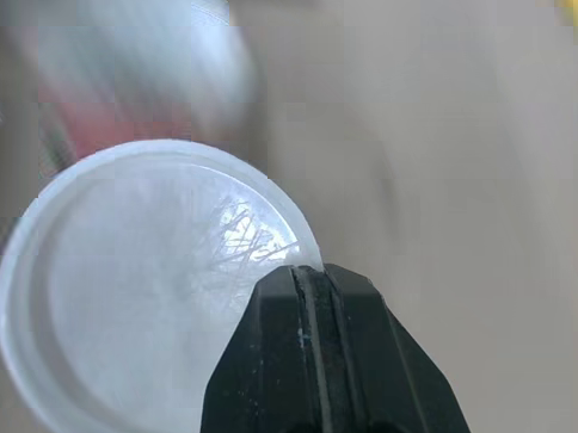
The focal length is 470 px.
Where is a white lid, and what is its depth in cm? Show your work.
Pixel: (136, 259)
Edge pixels: (53, 430), (227, 153)
Apparent size = sqrt((227 - 53)**2 + (430 - 153)**2) = 327 px
Actual size ~ 6.9 cm
Depth = focal length * actual size / apparent size = 470 * 6.9 / 327 = 9.9 cm
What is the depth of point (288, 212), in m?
0.11
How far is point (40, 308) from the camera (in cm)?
10.1
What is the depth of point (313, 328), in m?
0.07
